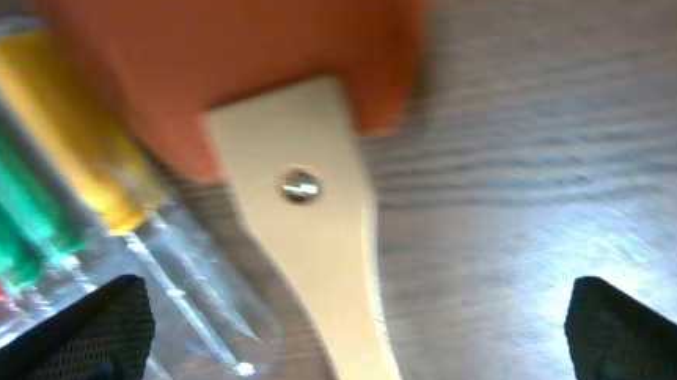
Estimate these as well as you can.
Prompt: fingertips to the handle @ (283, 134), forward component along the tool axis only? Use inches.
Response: 1.5in.

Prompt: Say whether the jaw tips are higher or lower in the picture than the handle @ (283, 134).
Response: Lower.

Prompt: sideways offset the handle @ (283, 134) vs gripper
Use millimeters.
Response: 18mm to the left.

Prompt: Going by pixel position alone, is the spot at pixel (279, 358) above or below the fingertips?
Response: Below.

